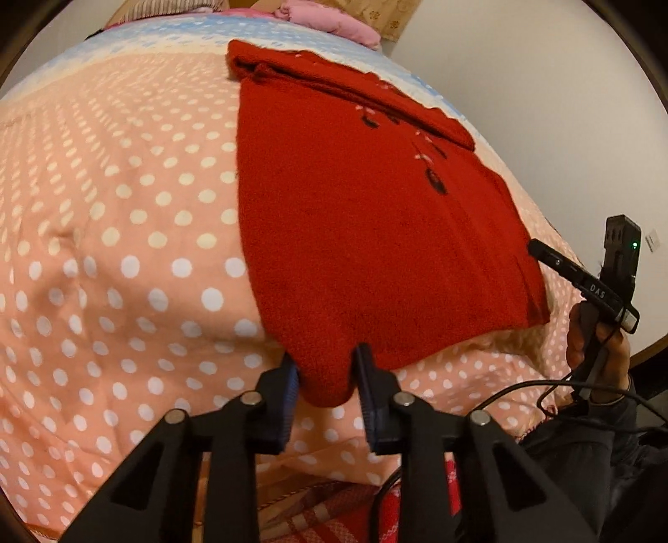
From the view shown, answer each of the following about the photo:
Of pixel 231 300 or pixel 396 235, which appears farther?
pixel 396 235

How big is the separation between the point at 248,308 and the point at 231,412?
0.170ft

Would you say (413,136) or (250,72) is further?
(413,136)

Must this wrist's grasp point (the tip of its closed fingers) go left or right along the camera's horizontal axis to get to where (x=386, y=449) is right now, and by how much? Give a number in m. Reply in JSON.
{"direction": "right", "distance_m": 0.018}

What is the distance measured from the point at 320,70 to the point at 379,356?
322mm

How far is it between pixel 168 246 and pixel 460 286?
0.18m

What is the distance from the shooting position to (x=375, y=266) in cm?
13.8

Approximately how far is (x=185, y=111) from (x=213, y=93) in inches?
1.79

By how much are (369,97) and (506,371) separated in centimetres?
35.1

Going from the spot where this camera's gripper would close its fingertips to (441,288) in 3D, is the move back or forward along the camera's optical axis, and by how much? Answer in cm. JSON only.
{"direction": "forward", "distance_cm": 2.2}

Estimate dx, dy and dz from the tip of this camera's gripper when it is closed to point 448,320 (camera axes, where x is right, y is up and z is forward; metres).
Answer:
(0.078, 0.012, 0.020)

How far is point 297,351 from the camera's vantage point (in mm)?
106

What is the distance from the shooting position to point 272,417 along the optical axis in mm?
70

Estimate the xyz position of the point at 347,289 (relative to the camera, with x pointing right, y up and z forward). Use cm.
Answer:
(1.0, -0.2, 12.6)

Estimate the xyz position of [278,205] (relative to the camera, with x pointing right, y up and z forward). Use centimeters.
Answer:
(-2.6, 4.3, 13.2)

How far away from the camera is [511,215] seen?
0.27 m

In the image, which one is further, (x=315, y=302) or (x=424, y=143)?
(x=424, y=143)

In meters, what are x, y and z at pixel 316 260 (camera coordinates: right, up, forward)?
(-0.005, 0.013, 0.126)

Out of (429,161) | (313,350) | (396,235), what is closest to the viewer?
(313,350)

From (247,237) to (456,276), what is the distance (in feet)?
0.45

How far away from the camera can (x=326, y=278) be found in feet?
0.41

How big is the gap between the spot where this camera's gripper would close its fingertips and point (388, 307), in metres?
0.04

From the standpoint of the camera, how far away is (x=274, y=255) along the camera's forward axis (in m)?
0.12

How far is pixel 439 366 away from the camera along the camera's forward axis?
0.715 feet

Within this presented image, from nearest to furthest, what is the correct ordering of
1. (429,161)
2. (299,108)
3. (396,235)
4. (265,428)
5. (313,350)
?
(265,428), (313,350), (396,235), (299,108), (429,161)

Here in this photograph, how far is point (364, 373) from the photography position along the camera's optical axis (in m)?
0.09

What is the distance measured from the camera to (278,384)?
84 millimetres
